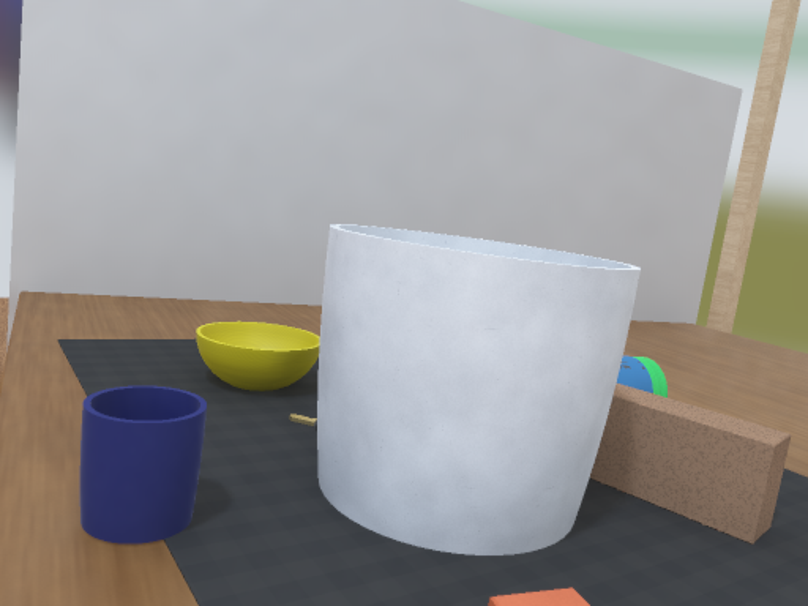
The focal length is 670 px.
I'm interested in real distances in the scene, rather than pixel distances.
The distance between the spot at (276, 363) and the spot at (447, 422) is 219 mm.
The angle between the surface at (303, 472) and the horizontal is 0°.
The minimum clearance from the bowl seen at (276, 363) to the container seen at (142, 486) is 154 mm.
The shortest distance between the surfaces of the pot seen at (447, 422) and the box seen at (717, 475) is 16 mm.
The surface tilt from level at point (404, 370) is 87°.
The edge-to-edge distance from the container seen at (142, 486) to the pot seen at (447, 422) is 58 mm.
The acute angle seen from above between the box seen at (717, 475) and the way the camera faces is 48°.
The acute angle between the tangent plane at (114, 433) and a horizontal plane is 90°.
